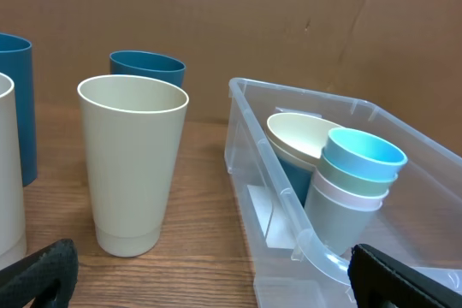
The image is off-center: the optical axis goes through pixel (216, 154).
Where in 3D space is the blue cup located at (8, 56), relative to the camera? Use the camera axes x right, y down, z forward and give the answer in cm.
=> [-20.0, -9.5, 26.4]
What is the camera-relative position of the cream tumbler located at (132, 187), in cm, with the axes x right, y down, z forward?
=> [-7.0, 2.7, 23.4]
